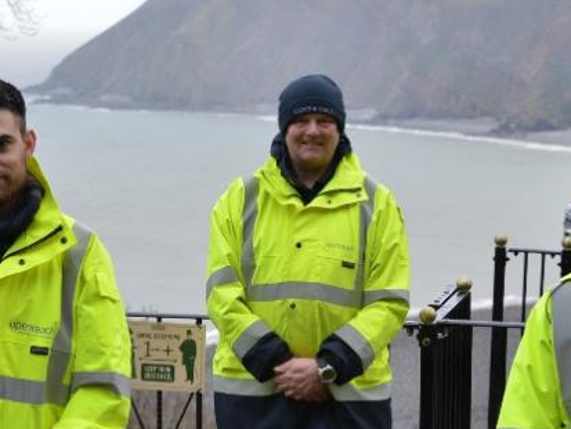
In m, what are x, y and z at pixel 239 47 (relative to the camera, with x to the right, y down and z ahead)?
(-1.89, -6.85, 63.72)

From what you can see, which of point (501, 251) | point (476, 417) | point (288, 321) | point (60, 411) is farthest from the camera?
point (476, 417)

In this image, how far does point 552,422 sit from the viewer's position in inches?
144

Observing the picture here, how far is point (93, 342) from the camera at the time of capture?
3903 mm

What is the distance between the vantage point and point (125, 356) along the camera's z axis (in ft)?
13.0

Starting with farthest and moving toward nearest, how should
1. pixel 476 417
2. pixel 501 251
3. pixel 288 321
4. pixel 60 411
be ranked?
pixel 476 417, pixel 501 251, pixel 288 321, pixel 60 411

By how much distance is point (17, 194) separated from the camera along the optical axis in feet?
12.9

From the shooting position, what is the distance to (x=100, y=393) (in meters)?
3.89

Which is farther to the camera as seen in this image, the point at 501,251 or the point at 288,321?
the point at 501,251

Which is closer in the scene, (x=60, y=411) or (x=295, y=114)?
(x=60, y=411)

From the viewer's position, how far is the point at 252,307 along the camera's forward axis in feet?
17.2

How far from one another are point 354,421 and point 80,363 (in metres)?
1.50

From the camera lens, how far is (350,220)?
5235 millimetres

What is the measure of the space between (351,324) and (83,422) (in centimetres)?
147

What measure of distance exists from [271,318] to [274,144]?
2.03 feet

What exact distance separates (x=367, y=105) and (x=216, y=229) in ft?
199

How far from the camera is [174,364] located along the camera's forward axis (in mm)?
5580

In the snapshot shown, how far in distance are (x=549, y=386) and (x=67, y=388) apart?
121 cm

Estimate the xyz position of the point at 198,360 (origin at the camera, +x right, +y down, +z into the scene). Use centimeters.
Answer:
(-32, 53, 557)

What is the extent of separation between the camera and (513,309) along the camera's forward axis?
74.9 feet

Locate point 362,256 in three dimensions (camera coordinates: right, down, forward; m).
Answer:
(0.26, 0.14, 5.23)

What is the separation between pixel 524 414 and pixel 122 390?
102cm

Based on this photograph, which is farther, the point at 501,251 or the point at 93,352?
the point at 501,251
